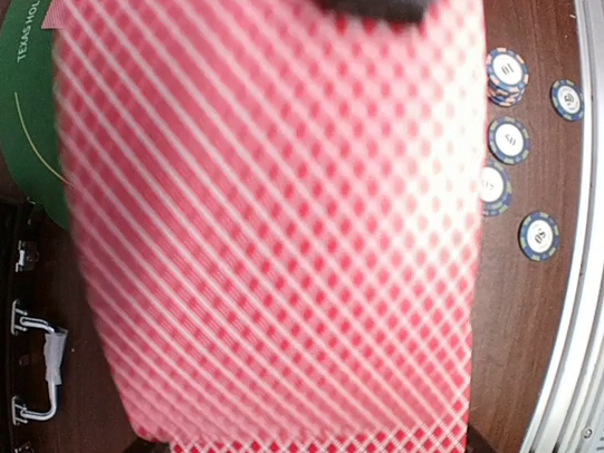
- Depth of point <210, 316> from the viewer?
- 2.5 inches
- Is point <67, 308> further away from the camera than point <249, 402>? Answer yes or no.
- yes
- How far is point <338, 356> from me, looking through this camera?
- 2.6 inches
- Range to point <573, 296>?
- 10.4 inches
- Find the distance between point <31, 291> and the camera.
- 11.0 inches
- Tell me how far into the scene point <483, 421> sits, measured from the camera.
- 10.4 inches
